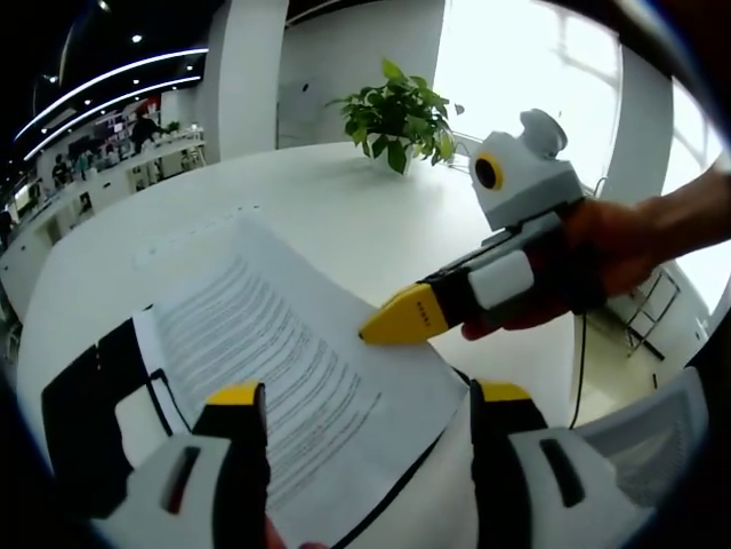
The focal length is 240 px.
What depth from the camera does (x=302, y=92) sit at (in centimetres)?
240.2

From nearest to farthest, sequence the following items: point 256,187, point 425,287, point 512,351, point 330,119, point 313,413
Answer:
point 425,287, point 313,413, point 512,351, point 256,187, point 330,119

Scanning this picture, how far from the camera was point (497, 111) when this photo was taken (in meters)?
1.556

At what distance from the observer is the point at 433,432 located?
145mm

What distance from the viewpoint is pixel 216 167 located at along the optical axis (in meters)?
0.700

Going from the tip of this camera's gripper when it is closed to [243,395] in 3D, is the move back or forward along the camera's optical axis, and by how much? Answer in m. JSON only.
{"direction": "back", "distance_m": 0.032}

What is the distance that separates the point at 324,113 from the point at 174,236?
2863mm

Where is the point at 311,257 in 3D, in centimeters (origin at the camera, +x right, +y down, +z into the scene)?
(-7.8, -2.3, 32.1)

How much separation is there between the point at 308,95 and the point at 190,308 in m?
3.246

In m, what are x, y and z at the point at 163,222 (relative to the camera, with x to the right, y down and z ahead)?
(-0.436, -0.112, 0.366)

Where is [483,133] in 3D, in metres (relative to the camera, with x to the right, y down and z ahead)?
(1.056, -1.296, 1.742)

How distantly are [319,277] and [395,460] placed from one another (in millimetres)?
208

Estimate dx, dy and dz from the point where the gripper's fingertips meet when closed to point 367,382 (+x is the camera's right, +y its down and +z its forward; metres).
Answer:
(-0.004, 0.026, 0.061)

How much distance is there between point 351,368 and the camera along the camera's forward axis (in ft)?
0.613

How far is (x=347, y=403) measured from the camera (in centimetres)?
16.3

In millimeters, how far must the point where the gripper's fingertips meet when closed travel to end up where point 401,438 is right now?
67

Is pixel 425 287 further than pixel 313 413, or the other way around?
pixel 313 413

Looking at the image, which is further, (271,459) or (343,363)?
(343,363)

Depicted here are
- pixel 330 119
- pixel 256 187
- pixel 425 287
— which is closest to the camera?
pixel 425 287

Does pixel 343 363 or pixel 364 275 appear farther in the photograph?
pixel 364 275

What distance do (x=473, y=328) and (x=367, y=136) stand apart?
640 mm

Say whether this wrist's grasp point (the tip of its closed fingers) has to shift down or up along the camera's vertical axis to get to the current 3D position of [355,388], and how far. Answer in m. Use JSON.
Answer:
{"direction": "down", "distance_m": 0.030}

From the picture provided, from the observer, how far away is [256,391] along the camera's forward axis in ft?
0.294

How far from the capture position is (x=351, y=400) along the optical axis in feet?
0.540

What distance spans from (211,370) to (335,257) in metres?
0.213

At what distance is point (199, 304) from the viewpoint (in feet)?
0.706

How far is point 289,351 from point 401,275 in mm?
177
